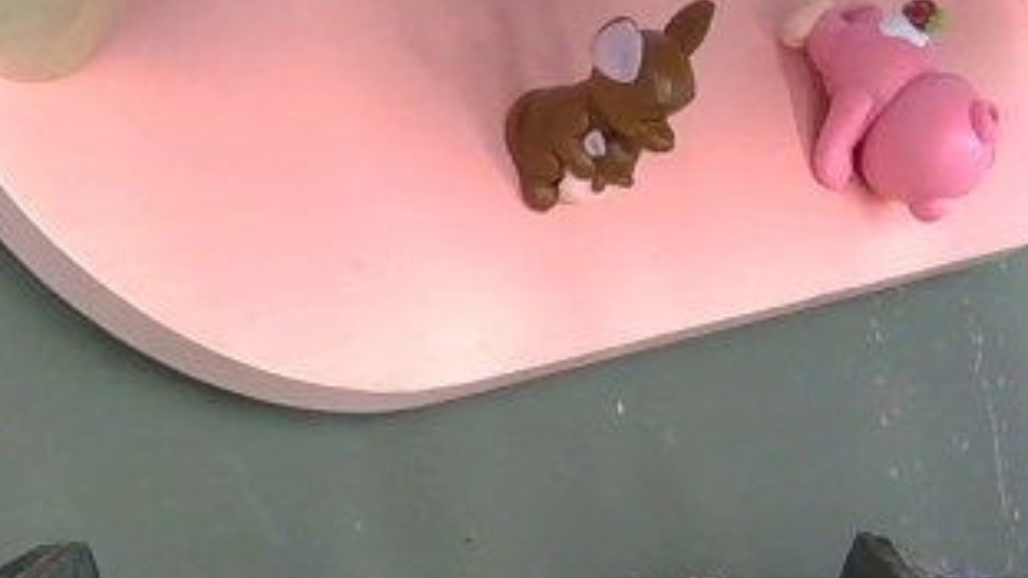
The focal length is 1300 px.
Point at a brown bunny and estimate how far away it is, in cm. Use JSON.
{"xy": [590, 127], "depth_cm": 27.5}
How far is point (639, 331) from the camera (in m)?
0.297
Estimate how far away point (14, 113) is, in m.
0.231
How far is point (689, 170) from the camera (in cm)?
32.1
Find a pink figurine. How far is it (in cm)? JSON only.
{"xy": [907, 123], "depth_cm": 33.4}
